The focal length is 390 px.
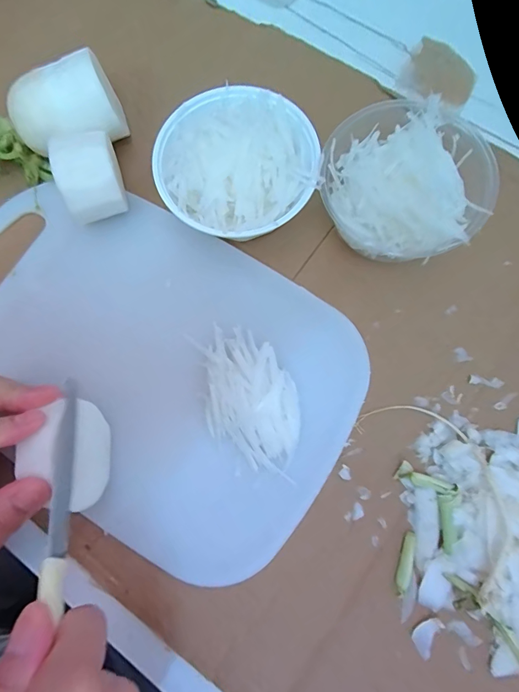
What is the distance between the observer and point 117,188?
0.27 m

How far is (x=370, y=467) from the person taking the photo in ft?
0.88

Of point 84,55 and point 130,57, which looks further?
point 130,57

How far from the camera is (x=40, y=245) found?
304mm

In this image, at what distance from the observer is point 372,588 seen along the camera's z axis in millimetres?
252

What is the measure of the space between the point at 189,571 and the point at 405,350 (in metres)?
0.21

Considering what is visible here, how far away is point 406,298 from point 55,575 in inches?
10.82

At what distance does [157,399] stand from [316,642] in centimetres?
18.7

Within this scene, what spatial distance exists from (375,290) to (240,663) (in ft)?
0.87

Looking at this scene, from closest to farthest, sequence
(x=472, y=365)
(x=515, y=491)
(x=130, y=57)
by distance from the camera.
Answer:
(x=515, y=491) → (x=472, y=365) → (x=130, y=57)

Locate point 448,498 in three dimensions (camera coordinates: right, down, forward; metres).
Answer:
(0.123, 0.099, 0.255)

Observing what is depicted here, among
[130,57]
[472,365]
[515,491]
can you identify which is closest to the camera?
[515,491]

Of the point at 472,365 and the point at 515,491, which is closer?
the point at 515,491

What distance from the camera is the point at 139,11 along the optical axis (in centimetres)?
35.2

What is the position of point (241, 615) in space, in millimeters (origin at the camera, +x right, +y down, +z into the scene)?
(-12, 173, 252)

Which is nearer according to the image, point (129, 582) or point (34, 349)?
point (129, 582)

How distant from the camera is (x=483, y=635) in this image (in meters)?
0.24

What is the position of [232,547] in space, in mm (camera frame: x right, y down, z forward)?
(-18, 132, 256)

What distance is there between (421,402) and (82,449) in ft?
0.75

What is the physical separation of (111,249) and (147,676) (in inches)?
11.47

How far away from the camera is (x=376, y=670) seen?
24.2 cm

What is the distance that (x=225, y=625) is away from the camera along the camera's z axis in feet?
0.82

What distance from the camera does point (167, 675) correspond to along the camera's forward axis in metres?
0.25
